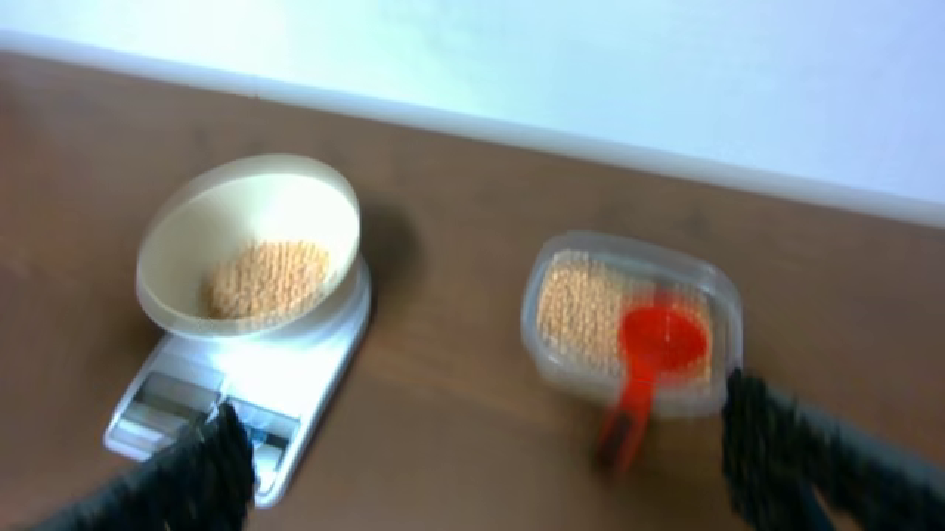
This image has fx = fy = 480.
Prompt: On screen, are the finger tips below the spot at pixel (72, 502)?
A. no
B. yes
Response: A

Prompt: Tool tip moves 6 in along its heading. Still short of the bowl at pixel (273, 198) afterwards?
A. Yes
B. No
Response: A

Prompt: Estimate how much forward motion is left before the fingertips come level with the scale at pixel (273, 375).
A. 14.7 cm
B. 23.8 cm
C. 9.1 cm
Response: B

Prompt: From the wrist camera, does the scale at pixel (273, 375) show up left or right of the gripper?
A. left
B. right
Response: A

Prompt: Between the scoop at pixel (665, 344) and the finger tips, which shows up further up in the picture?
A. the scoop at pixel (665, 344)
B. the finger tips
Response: A

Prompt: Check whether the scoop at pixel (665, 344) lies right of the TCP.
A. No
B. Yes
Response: B

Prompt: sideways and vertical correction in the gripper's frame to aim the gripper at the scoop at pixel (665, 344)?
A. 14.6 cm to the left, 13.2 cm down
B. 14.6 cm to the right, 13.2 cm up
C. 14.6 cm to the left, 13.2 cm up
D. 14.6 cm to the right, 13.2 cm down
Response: D

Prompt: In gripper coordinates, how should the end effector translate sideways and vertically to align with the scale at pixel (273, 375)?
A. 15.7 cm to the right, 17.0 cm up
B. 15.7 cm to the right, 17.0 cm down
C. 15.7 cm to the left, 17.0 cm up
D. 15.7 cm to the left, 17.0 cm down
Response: D

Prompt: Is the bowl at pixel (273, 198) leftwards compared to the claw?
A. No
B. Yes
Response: B

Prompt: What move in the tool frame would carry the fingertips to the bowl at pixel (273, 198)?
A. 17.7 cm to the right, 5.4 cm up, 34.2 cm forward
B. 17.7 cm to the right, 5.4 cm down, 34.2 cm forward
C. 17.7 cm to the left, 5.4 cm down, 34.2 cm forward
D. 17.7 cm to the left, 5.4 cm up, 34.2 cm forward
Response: C

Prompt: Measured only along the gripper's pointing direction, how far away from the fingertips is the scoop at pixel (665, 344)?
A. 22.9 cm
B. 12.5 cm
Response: A

